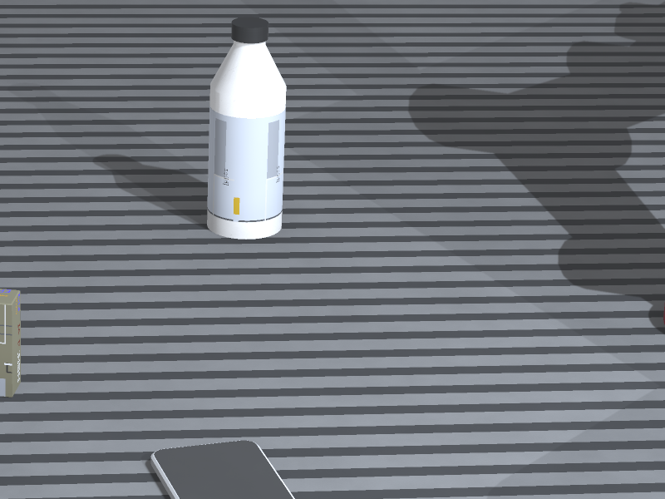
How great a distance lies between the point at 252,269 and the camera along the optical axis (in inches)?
86.45

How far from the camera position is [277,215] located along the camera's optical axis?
89.13 inches

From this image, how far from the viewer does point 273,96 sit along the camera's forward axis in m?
2.216

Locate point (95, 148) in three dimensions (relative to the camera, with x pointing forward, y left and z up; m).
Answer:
(2.442, 0.211, 0.090)

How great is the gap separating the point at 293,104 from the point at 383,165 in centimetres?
17.7

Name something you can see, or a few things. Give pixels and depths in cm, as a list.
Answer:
- bottle (246, 137): 222.1 cm

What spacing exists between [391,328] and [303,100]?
0.536 meters

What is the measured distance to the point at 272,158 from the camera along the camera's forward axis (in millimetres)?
2237

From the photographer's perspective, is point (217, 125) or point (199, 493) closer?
point (199, 493)

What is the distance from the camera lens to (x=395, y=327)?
2099 mm

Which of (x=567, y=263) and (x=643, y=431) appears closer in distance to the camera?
(x=643, y=431)

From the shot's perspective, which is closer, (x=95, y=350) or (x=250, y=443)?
(x=250, y=443)

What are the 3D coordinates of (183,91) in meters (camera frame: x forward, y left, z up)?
(2.596, 0.141, 0.149)

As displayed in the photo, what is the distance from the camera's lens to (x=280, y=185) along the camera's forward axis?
225.8 centimetres

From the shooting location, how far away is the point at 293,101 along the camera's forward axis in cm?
258.4

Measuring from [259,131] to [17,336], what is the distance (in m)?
0.350

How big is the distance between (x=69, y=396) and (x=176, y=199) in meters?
0.404

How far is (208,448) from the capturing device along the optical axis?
73.75 inches
